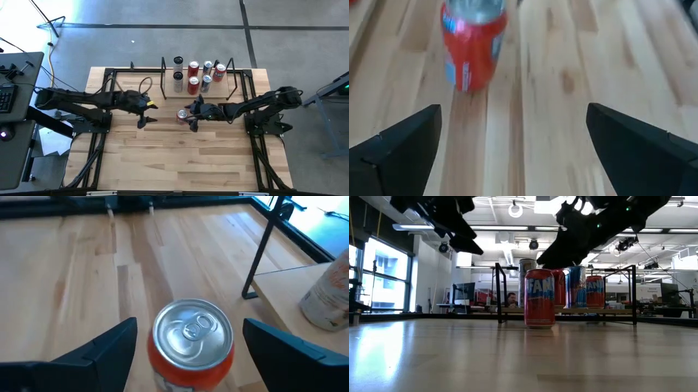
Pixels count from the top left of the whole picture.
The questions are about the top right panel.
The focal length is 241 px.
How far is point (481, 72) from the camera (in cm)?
25.7
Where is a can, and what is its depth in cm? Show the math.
Location: (472, 35)
Edges: (444, 39), (503, 32)
Apparent size = √((503 - 444)² + (39 - 32)²) = 59 px
Real size ≈ 5.6 cm
Distance from the camera = focal length · real size / apparent size = 241 · 5.6 / 59 = 22.9 cm
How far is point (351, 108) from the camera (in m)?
0.272
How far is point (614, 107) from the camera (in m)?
0.317
